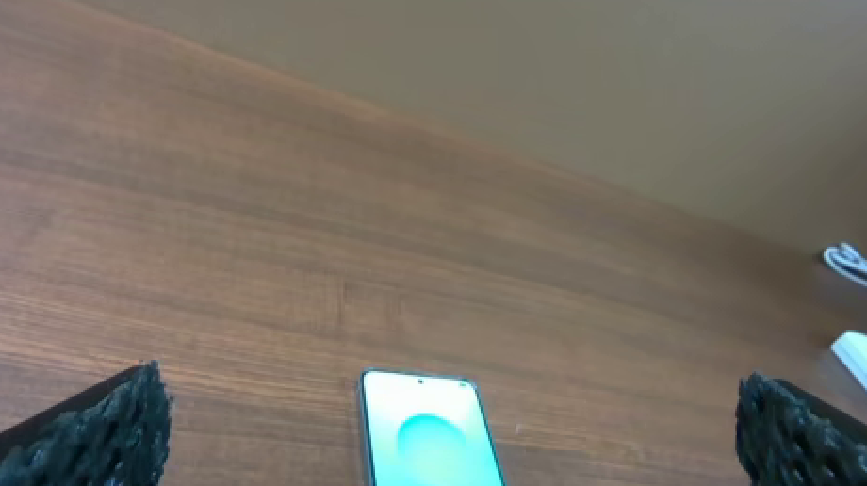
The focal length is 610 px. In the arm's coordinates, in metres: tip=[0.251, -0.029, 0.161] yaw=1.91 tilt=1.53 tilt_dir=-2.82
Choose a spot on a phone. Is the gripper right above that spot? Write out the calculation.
Phone: pixel (434, 471)
Spot straight below the gripper: below the image
Error right in the image: about 0.063 m
Error up in the image: about 0.125 m
Image right, in the arm's axes = (cos(yaw), sin(yaw)) = (cos(1.91), sin(1.91)) = (-0.333, 0.943)
Image up, in the arm's axes = (-sin(yaw), cos(yaw)) = (-0.943, -0.333)
Move = error right * image right + error up * image up = 0.063 * (-0.333, 0.943) + 0.125 * (-0.943, -0.333) = (-0.139, 0.018) m
Target = tip + move = (0.251, -0.029) + (-0.139, 0.018) = (0.112, -0.011) m
Length of the move = sqrt((-0.139)^2 + 0.018^2) = 0.140 m
Lined up (within 0.02 m)? 0.140 >= 0.02, so no
